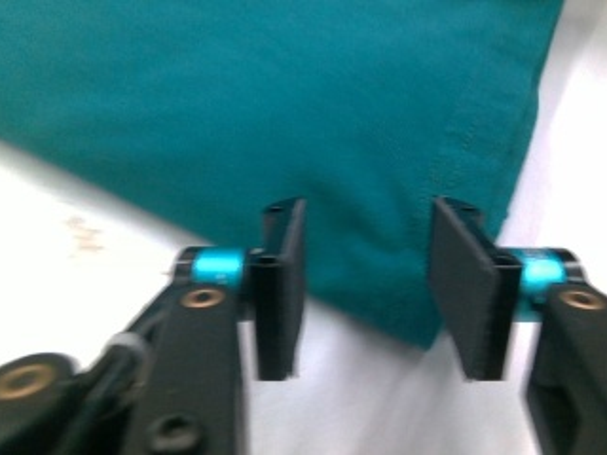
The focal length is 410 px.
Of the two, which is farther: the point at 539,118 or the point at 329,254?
the point at 539,118

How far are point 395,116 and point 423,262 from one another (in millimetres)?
68

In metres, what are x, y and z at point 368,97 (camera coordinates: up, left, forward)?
(0.058, -0.029, 0.182)

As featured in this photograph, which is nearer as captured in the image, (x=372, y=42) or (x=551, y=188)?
(x=551, y=188)

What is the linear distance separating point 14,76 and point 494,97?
0.214m

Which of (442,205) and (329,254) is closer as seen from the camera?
(442,205)

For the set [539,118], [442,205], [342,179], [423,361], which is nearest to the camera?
[442,205]

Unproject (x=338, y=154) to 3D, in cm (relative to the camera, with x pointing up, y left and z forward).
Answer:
(3.0, -1.5, 17.1)

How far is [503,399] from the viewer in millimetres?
136

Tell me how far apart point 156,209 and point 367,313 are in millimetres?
91

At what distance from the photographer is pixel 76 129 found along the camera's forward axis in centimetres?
17.8

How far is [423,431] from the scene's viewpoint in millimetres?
135

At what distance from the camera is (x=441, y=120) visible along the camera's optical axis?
177 mm

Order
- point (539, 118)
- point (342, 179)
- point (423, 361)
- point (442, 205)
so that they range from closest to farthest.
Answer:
point (442, 205)
point (423, 361)
point (342, 179)
point (539, 118)

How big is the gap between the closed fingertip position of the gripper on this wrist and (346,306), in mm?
40

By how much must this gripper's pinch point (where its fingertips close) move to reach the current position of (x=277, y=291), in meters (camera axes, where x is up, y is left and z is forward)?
(-0.005, 0.023, -0.030)

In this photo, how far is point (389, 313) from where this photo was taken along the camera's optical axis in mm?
144

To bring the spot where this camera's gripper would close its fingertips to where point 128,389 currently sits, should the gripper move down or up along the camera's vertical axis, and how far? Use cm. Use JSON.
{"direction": "down", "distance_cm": 1.7}

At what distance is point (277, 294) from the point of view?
8.3 cm

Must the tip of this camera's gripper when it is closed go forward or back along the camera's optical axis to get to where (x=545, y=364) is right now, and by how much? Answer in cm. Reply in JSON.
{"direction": "back", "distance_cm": 4.4}

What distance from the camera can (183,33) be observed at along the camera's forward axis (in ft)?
0.650

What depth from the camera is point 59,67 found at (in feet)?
0.624

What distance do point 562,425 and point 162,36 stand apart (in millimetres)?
211

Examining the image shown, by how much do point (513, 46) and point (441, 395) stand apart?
166mm

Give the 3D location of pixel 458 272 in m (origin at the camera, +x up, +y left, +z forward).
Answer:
(-0.010, -0.035, 0.090)

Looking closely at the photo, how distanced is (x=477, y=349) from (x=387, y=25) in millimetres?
171

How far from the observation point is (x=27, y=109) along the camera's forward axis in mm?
183
